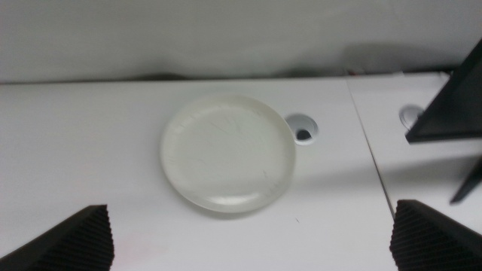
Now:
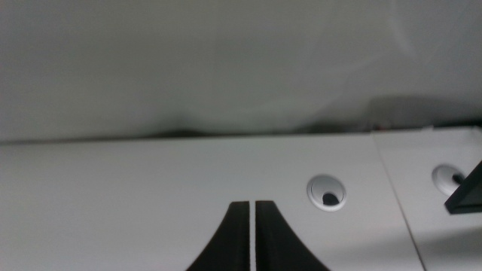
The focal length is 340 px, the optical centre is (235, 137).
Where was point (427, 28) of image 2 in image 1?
out of view
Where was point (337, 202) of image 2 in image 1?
[310, 137]
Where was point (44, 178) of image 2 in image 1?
[30, 117]
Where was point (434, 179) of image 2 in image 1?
[401, 119]
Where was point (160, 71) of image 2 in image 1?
[140, 9]
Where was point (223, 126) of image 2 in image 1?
[204, 70]
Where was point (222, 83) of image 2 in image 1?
[202, 23]
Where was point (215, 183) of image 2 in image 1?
[196, 121]
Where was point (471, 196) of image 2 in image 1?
[428, 126]
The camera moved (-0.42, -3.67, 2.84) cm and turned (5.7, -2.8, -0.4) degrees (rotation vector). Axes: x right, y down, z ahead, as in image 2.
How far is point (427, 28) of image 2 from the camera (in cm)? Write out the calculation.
In image 1: out of view, so can't triangulate
Depth by eye: about 44.9 cm
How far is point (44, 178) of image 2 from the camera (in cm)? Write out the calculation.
In image 1: (30, 117)
Lens distortion: small
With the camera's turn undone = (30, 117) rotated by (-5.7, 2.8, 0.4) degrees = (52, 150)
Shift in y = 150 - 178 = -28 px
Pixels from centre = 150 - 137 = 13 px
Depth = (focal length * move down - pixels from centre * move ahead) / shift = (340 * (-3.67) - 13 * 2.84) / (-28) = (-1247.8 - 36.92) / (-28) = -1284.72 / (-28) = 45.9 cm
